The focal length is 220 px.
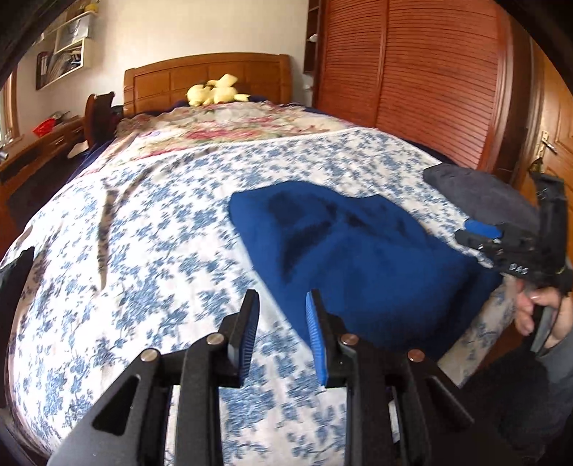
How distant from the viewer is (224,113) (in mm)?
1296

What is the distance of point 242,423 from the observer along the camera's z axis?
131mm

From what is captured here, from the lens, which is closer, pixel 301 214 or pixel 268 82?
pixel 301 214

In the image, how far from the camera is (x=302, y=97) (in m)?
1.881

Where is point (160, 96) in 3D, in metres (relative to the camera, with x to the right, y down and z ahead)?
(-1.016, -1.116, 1.329)

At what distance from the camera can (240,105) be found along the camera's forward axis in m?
1.402

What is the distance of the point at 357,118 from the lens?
3.996ft

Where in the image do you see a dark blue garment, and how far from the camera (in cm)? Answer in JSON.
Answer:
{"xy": [359, 259], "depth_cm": 23.0}

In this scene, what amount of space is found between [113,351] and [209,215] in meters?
0.287

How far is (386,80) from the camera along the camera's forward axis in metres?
0.895

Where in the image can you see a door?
(561, 143)

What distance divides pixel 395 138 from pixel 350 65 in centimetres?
79.3

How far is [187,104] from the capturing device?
1.345 m

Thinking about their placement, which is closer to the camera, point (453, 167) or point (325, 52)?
point (453, 167)

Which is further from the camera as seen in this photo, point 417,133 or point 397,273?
point 417,133

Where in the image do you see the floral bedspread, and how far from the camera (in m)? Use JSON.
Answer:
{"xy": [160, 251], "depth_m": 0.302}

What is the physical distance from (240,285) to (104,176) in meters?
0.657

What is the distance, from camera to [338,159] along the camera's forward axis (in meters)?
0.652

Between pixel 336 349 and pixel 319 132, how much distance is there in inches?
39.04

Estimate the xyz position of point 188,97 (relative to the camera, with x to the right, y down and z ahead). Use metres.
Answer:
(-0.733, -1.028, 1.332)
